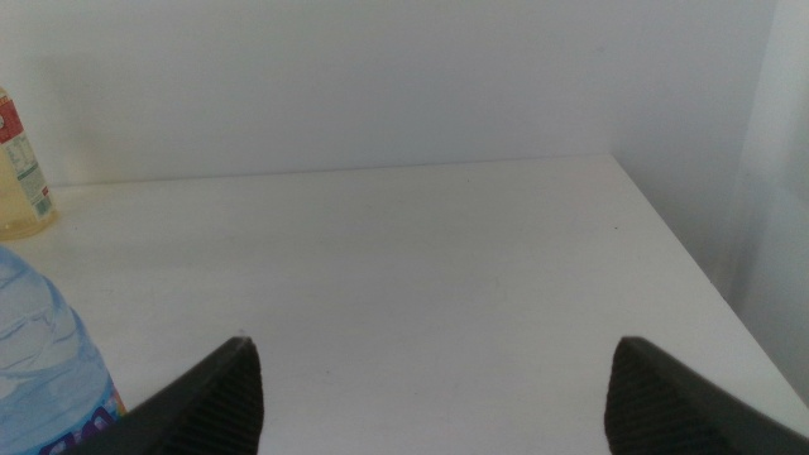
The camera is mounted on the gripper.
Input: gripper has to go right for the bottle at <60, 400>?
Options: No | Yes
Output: No
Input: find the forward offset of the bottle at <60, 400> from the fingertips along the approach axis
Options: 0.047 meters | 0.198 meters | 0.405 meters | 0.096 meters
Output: 0.096 meters
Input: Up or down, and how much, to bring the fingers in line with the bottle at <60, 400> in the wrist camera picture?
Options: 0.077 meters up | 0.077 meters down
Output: 0.077 meters down
